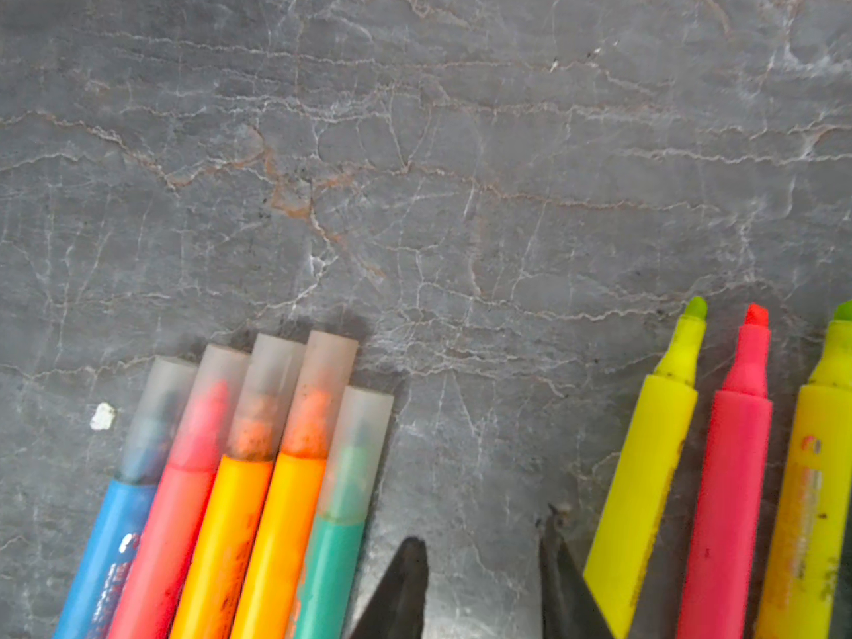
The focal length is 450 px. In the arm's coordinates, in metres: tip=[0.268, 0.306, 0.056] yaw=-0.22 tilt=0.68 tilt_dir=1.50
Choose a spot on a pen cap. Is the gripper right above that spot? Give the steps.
Pen cap: pixel (169, 382)
Spot straight below the gripper: (491, 514)
Gap right in the image ~ -0.100 m
Gap up in the image ~ 0.038 m
Image right, in the arm's axes = (cos(yaw), sin(yaw)) = (cos(-0.22), sin(-0.22)) = (0.976, -0.218)
Image up, in the arm's axes = (-sin(yaw), cos(yaw)) = (0.218, 0.976)
Move = gap right * image right + gap up * image up = -0.100 * (0.976, -0.218) + 0.038 * (0.218, 0.976) = (-0.089, 0.059) m
New position = tip + move = (0.268, 0.306) + (-0.089, 0.059) = (0.179, 0.365) m
Length of the move = sqrt((-0.089)**2 + 0.059**2) = 0.107 m
Lined up (within 0.02 m)? 0.107 >= 0.02, so no
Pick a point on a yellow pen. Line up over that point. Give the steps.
Yellow pen: pixel (795, 614)
Spot straight below the gripper: (491, 514)
Gap right in the image ~ 0.079 m
Gap up in the image ~ -0.019 m
Image right, in the arm's axes = (cos(yaw), sin(yaw)) = (cos(-0.22), sin(-0.22)) = (0.976, -0.218)
Image up, in the arm's axes = (-sin(yaw), cos(yaw)) = (0.218, 0.976)
Move = gap right * image right + gap up * image up = 0.079 * (0.976, -0.218) + (-0.019) * (0.218, 0.976) = (0.073, -0.036) m
New position = tip + move = (0.268, 0.306) + (0.073, -0.036) = (0.341, 0.270) m
Length of the move = sqrt(0.073**2 + (-0.036)**2) = 0.081 m
Lined up already (within 0.02 m)? 0.081 >= 0.02, so no
